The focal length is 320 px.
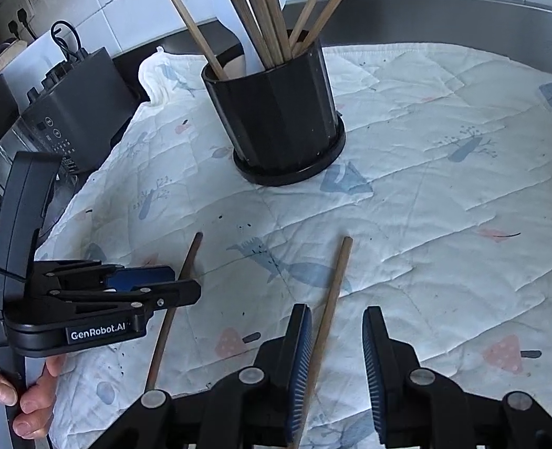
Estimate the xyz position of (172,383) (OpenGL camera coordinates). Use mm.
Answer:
(-80, -113, -206)

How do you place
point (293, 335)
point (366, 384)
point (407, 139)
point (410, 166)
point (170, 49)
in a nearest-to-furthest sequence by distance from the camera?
1. point (293, 335)
2. point (366, 384)
3. point (410, 166)
4. point (407, 139)
5. point (170, 49)

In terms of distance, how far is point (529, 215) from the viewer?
0.191 m

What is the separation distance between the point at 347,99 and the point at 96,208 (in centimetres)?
34.8

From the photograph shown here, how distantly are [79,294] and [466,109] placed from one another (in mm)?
373

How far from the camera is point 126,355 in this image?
233 mm

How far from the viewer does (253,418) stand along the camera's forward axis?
0.070 metres

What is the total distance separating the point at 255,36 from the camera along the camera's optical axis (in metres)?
0.172

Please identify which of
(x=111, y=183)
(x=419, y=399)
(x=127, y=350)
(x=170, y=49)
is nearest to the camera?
(x=419, y=399)

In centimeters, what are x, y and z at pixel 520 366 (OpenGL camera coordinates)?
(13.9, -8.5, -13.4)

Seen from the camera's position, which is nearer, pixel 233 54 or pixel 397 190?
pixel 397 190

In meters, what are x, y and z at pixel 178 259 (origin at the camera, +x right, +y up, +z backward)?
(-0.088, -0.030, -0.278)

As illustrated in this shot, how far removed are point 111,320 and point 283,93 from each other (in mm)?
192

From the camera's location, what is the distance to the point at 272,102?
23.3 cm

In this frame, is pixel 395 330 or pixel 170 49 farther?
pixel 170 49

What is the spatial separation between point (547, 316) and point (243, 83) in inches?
10.40

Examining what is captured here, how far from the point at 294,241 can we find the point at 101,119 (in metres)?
0.414

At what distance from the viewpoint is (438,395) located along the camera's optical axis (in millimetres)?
63

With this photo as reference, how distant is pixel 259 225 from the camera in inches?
10.72

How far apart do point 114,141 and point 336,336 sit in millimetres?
482

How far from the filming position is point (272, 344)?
100mm

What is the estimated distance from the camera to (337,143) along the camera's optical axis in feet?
0.954

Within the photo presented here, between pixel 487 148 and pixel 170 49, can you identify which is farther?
pixel 170 49
